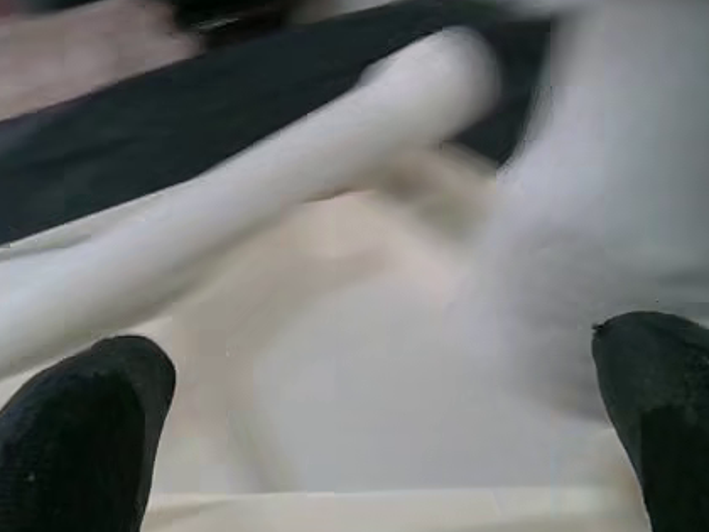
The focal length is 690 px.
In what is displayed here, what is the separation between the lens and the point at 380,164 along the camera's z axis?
32.2 centimetres

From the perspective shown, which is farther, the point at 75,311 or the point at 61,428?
the point at 75,311

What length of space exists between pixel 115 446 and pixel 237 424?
0.516ft

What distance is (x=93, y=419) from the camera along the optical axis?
2.97 inches

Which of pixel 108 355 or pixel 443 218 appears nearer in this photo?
pixel 108 355

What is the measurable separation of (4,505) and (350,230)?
26.0cm

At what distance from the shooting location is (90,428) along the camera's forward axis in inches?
2.92

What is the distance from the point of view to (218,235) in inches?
11.70

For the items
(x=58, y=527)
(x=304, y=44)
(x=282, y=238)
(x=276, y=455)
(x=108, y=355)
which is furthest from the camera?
(x=304, y=44)

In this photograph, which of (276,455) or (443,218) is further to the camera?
(443,218)

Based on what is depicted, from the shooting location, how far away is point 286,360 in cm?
26.3

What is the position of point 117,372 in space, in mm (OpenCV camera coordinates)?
(-29, 13, 85)

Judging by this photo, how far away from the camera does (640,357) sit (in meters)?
0.089

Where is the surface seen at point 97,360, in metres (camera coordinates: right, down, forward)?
(-0.032, 0.012, 0.086)

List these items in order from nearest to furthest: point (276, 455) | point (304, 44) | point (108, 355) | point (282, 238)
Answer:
point (108, 355) → point (276, 455) → point (282, 238) → point (304, 44)

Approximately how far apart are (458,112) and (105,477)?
276 millimetres

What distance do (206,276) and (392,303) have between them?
7.9cm

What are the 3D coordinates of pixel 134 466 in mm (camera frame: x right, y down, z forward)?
(-27, 25, 85)

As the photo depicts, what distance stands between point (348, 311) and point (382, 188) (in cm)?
7.1

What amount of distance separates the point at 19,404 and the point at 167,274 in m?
0.216

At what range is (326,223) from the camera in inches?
12.47

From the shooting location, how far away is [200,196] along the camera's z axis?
30.2cm

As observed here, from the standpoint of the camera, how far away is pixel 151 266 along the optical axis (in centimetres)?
28.4
